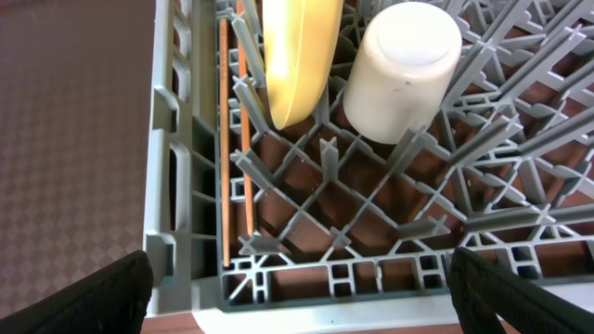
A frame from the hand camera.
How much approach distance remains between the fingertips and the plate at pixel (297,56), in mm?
77
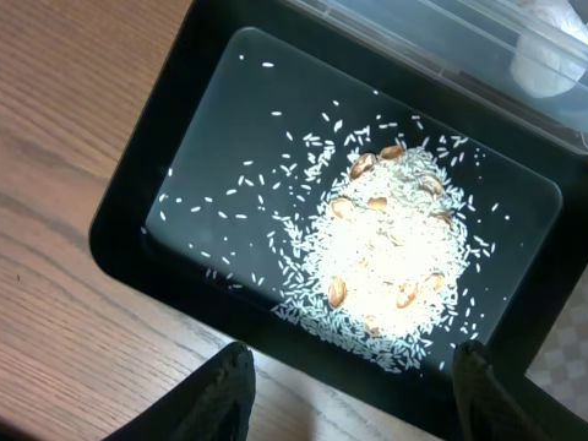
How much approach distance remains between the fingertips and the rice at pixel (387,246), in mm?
161
